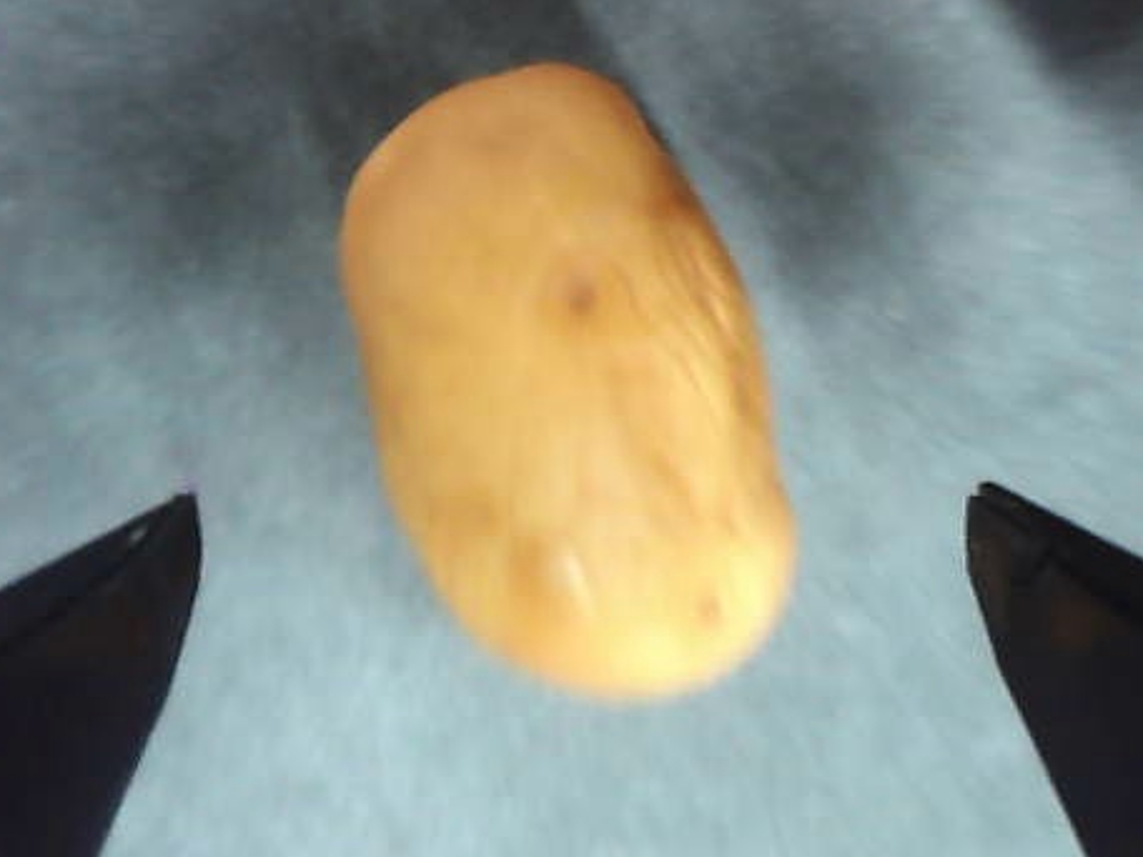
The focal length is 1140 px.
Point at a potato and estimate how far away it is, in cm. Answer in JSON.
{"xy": [565, 377], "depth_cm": 14.3}
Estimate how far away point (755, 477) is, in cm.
15.1
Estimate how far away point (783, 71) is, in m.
0.197
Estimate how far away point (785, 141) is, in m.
0.197
